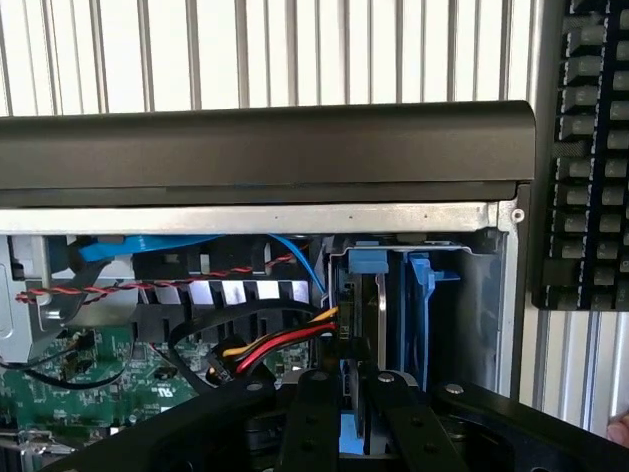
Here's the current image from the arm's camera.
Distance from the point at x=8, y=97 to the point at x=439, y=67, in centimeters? 36.0 centimeters
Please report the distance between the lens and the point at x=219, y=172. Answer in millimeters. 150 millimeters
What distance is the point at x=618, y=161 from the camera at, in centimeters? 26.8 centimeters
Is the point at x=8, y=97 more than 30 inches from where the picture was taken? No
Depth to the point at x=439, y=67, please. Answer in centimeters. 31.2 centimeters
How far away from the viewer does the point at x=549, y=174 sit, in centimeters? 29.1 centimeters
